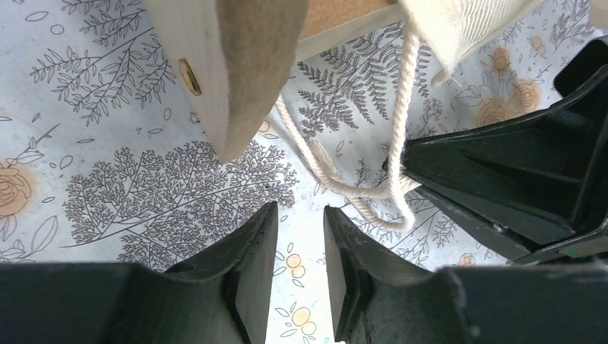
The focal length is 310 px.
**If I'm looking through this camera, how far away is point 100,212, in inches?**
6.8 inches

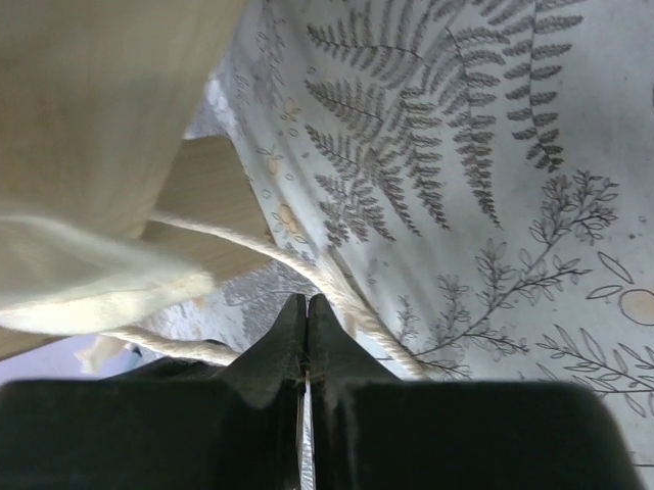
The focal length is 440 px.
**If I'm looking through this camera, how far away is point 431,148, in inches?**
5.5 inches

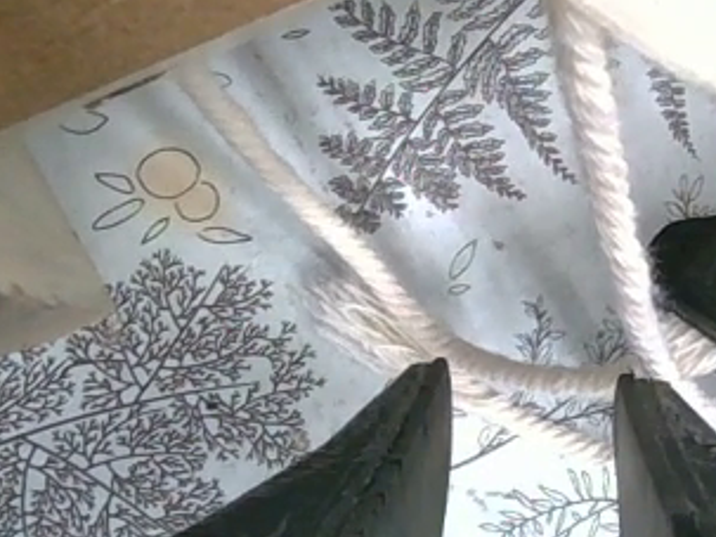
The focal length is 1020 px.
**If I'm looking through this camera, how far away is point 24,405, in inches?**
7.8 inches

